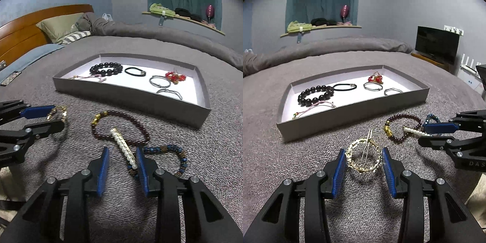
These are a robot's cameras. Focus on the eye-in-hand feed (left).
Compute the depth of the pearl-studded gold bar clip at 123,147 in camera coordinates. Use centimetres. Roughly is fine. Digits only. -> 13
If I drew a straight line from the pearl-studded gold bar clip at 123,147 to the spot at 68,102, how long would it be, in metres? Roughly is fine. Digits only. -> 0.13
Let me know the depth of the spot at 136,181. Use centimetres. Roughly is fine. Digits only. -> 12
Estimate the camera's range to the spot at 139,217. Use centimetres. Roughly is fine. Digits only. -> 9
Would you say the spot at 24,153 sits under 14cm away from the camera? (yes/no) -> yes
